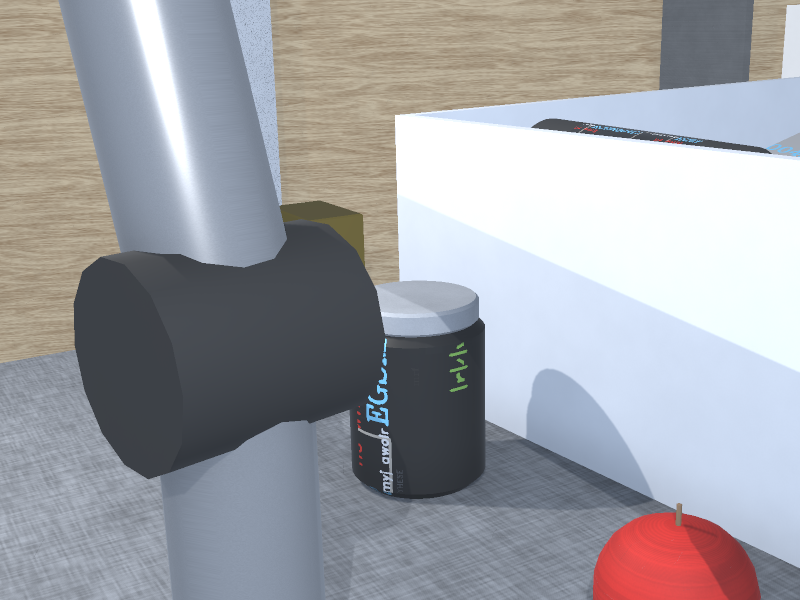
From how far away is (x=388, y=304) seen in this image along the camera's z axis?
62.7 centimetres

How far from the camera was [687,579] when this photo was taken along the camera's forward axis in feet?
1.43

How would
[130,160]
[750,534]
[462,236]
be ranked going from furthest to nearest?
1. [462,236]
2. [750,534]
3. [130,160]

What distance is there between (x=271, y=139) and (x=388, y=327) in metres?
2.25

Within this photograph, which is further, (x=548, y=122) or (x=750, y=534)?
(x=548, y=122)

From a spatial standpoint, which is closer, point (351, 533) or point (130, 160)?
point (130, 160)

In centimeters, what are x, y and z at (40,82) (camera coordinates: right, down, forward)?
(-117.5, -71.1, 330.2)

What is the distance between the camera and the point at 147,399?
33.6 cm

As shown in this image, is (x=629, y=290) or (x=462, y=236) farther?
(x=462, y=236)

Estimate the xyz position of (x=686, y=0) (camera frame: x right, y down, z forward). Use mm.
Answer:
(947, -990, 3339)

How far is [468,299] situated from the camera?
633 millimetres

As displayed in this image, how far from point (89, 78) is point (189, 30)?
3.9 cm

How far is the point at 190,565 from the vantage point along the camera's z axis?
36.8 centimetres

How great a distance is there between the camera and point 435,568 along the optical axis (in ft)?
1.84

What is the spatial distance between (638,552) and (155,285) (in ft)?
0.83

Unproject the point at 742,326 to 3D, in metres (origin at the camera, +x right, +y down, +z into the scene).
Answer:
(0.187, 0.014, 0.552)

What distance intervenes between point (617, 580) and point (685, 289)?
0.20 meters

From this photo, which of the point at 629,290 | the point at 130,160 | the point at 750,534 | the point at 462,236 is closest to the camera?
the point at 130,160

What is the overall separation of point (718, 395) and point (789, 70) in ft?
3.04

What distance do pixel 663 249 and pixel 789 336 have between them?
0.09 metres

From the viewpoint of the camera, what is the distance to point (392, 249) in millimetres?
3590

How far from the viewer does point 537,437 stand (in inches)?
28.12

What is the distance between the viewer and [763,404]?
55.0 centimetres
